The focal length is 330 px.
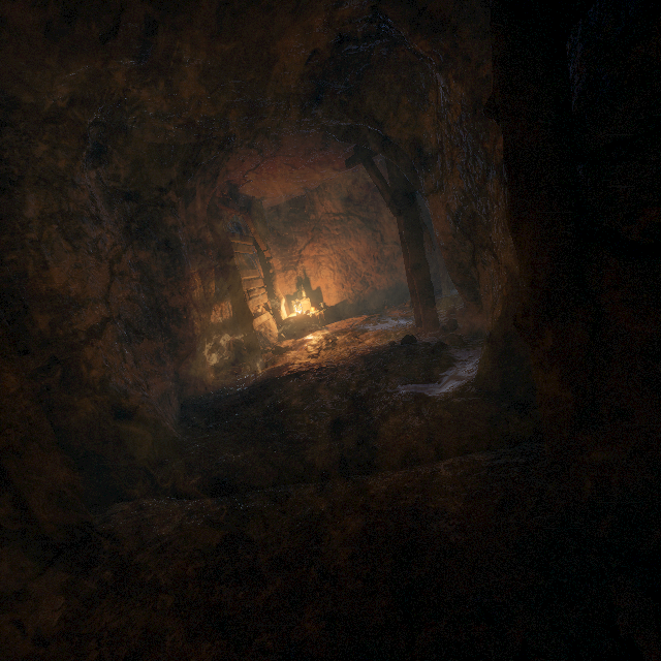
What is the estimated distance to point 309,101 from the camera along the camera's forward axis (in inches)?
204

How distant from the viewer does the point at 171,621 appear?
2.11m

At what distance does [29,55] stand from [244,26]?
2.04 meters

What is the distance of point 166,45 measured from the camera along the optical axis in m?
3.52

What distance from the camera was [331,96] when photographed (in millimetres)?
5188

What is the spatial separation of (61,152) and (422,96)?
484 centimetres

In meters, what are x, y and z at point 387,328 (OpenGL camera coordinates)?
(1.51, 0.04, -8.70)

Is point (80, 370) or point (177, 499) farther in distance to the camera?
point (80, 370)

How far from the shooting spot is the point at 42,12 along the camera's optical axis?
285 centimetres

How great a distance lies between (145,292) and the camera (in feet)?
18.4

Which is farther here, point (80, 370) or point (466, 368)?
point (466, 368)

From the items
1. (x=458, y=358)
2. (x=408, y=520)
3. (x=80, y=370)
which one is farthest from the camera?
(x=458, y=358)

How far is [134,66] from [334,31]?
2.30 metres

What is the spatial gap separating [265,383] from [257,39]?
16.2 ft

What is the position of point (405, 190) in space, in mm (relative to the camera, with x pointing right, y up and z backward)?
(1534, 2866, -6770)

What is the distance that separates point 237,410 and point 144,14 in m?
4.85

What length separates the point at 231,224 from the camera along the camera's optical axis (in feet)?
34.4

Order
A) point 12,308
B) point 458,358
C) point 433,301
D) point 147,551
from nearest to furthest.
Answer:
1. point 147,551
2. point 12,308
3. point 458,358
4. point 433,301

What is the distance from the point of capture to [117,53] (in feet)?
11.2

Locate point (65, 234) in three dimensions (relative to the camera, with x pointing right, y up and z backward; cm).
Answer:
(-322, 116, -401)

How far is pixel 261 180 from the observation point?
8.64 metres

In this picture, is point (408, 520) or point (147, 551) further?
point (147, 551)

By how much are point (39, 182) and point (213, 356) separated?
486cm
